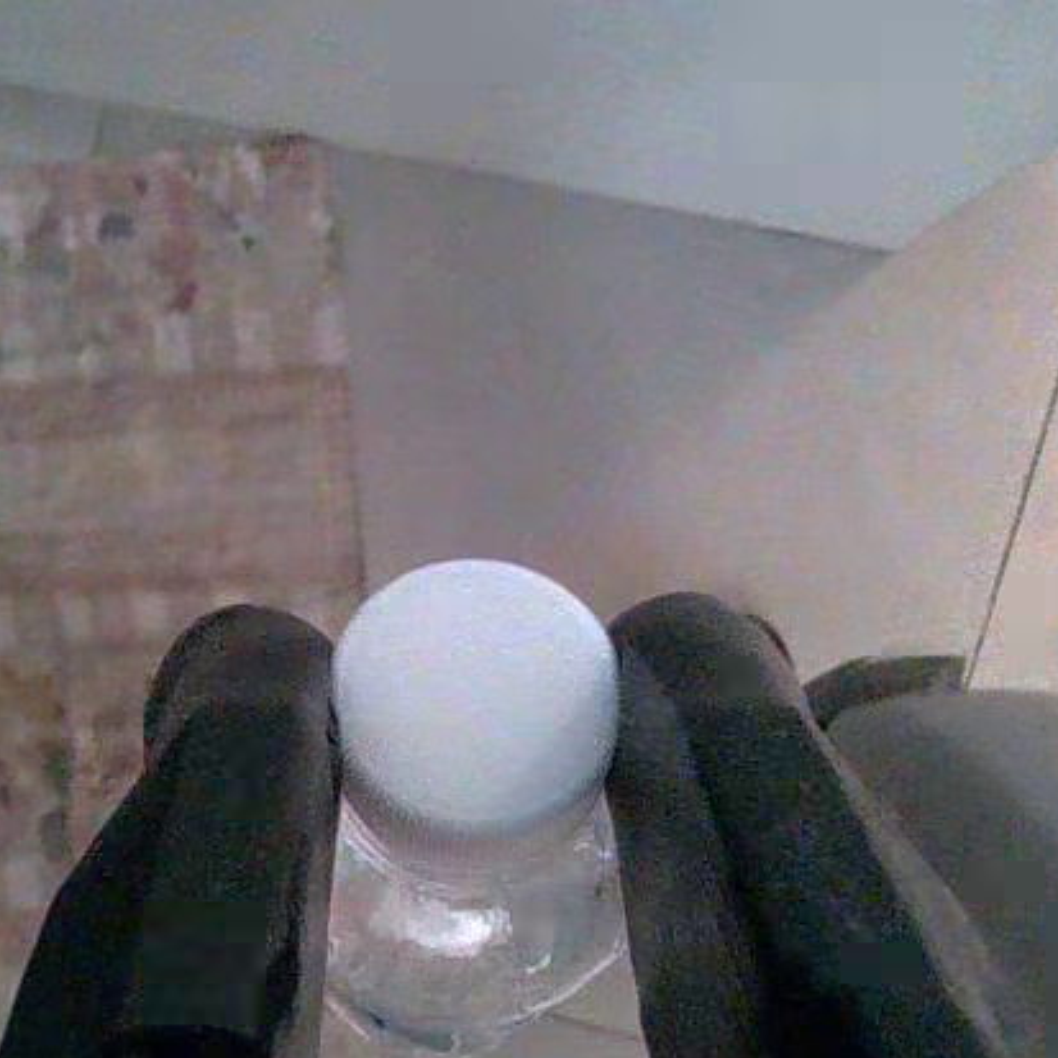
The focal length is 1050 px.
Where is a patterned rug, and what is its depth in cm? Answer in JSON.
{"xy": [55, 562], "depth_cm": 66.4}
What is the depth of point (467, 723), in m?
0.09
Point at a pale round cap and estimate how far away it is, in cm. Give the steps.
Location: (477, 700)
Edge pixels: (475, 562), (475, 864)
Span in pixels = 864 - 562 = 302 px
Real span ≈ 2.7 cm
Depth = focal length * real span / span in pixels = 1050 * 2.7 / 302 = 9.4 cm
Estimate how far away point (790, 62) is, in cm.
37.7
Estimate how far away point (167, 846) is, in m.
0.07
